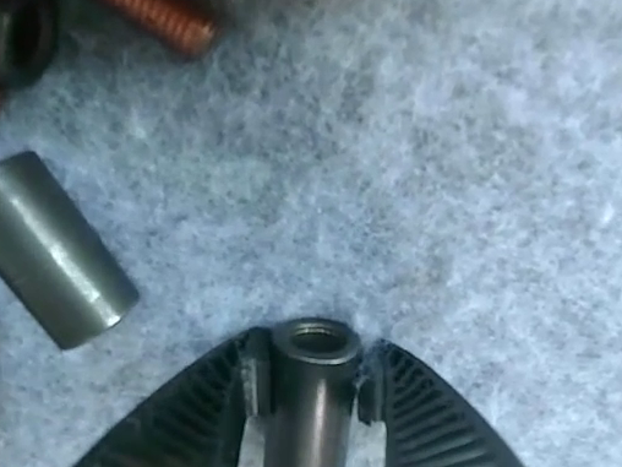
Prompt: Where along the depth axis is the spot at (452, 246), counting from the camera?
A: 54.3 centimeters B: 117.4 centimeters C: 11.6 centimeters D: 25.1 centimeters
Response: C: 11.6 centimeters

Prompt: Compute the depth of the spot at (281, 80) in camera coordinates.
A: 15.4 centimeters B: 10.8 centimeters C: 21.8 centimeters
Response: B: 10.8 centimeters

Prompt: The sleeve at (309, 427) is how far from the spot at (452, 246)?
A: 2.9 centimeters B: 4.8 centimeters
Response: B: 4.8 centimeters

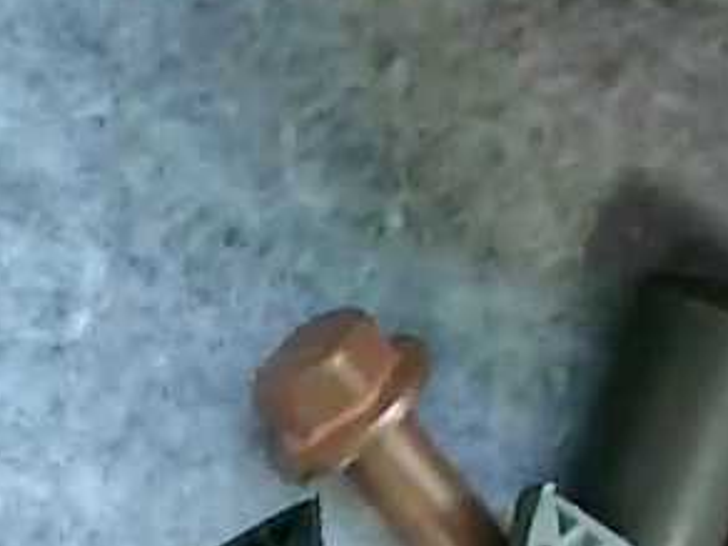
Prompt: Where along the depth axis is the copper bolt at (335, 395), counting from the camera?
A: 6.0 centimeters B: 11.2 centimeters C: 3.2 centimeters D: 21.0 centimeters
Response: B: 11.2 centimeters

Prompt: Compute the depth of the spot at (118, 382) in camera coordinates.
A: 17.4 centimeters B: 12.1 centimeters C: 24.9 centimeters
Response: B: 12.1 centimeters

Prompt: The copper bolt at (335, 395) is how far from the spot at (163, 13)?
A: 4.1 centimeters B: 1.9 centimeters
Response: A: 4.1 centimeters

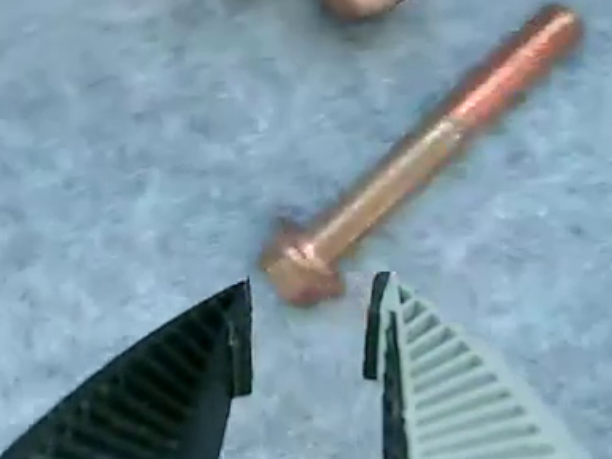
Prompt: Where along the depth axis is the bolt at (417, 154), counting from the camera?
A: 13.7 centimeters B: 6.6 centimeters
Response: A: 13.7 centimeters

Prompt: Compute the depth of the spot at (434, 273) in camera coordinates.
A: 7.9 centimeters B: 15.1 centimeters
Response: B: 15.1 centimeters

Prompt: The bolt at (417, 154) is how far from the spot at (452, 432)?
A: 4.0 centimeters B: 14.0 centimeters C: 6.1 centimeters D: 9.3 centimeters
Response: C: 6.1 centimeters

